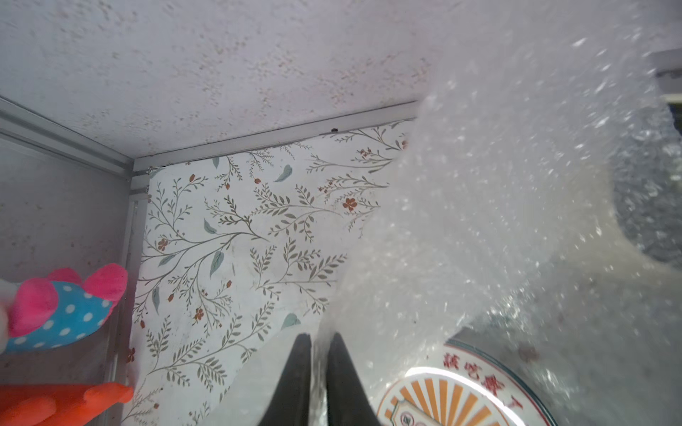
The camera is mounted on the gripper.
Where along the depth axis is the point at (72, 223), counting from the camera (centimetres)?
34.9 centimetres
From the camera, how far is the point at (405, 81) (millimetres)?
259 millimetres
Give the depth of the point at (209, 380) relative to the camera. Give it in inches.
10.8 inches
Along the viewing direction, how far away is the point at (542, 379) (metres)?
0.184 metres
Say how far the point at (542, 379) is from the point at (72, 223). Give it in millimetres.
573 millimetres
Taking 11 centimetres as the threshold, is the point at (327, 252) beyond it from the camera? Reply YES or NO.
YES
